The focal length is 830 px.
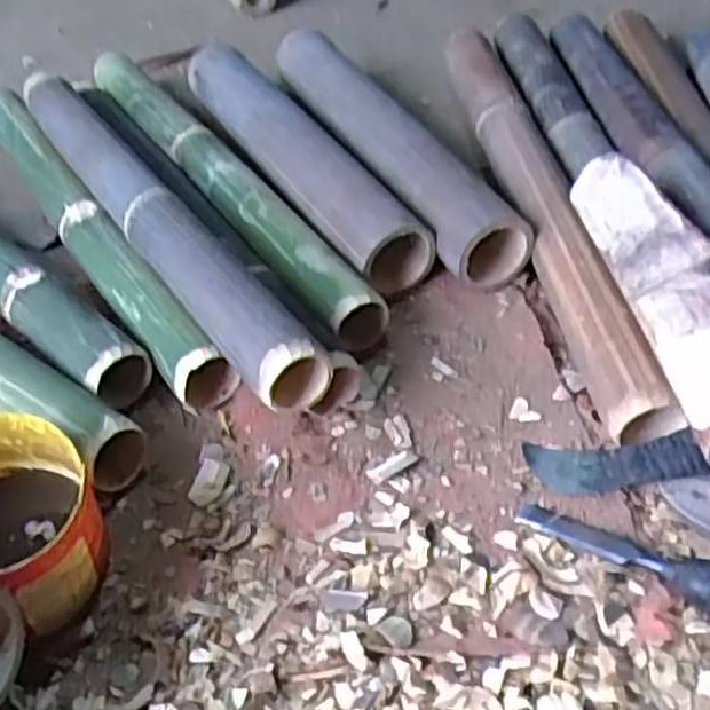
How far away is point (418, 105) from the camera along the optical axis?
3.520 feet

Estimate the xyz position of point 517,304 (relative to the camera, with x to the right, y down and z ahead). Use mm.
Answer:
(146, -46, 750)

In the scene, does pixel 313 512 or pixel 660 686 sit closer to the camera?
pixel 660 686

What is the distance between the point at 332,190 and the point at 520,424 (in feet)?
0.981

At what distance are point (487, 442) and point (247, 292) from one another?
0.721 feet

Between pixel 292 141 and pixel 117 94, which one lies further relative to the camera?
pixel 117 94

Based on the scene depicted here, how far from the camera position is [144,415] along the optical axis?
27.65 inches

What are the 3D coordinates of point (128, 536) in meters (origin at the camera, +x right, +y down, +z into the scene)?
(-0.170, 0.136, 0.615)

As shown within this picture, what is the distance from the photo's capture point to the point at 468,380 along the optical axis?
697 millimetres

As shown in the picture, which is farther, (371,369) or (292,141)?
(292,141)

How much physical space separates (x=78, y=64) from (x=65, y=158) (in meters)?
0.602

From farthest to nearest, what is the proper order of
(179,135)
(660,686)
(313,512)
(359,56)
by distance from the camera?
(359,56) > (179,135) > (313,512) > (660,686)

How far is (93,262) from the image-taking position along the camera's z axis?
787mm

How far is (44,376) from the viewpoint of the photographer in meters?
0.667

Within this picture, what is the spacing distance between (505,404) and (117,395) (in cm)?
32.3

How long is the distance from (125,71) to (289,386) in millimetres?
675

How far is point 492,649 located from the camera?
1.724ft

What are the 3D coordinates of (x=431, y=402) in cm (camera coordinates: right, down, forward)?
(6.3, 3.9, 68.1)

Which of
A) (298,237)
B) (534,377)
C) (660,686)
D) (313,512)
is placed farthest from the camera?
(298,237)

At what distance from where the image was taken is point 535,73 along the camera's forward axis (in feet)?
3.076

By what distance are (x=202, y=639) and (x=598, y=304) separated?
15.42 inches

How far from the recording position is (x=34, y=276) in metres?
0.757

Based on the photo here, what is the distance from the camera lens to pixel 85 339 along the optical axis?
686 millimetres
